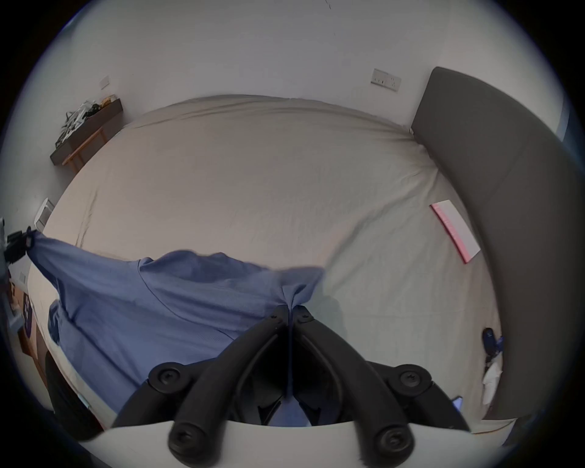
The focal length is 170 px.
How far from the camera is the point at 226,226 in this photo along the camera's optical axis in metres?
0.319

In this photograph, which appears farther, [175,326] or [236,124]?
[236,124]

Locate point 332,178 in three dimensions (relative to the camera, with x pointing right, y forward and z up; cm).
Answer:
(10.2, 42.1, 14.2)

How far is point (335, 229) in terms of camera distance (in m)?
0.336

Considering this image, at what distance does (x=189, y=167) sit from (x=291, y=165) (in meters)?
0.291

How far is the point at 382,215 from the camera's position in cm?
37.1

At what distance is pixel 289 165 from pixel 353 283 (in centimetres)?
32.8

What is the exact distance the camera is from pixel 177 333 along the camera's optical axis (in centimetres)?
18.9

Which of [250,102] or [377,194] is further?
[250,102]

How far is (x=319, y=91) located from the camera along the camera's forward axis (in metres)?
0.779

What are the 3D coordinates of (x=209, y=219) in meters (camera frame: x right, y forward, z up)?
(-0.168, 0.324, 0.029)

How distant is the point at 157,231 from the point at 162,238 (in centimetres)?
2.7

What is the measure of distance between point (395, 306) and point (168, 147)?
2.669 ft

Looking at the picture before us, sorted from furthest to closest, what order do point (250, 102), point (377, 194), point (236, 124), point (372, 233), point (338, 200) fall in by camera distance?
1. point (250, 102)
2. point (236, 124)
3. point (377, 194)
4. point (338, 200)
5. point (372, 233)

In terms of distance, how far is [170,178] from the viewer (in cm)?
38.5

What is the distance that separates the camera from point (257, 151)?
0.463 m

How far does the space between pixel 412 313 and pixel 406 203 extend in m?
0.293

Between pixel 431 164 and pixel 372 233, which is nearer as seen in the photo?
pixel 372 233

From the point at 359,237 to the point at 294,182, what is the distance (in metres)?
0.197

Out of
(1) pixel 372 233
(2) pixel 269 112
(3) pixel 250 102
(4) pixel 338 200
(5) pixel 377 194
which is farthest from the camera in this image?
(3) pixel 250 102

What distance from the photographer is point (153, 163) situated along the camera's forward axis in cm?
42.3

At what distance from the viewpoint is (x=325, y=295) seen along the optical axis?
0.876 ft

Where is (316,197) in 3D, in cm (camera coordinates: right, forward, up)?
(5.4, 37.8, 8.2)
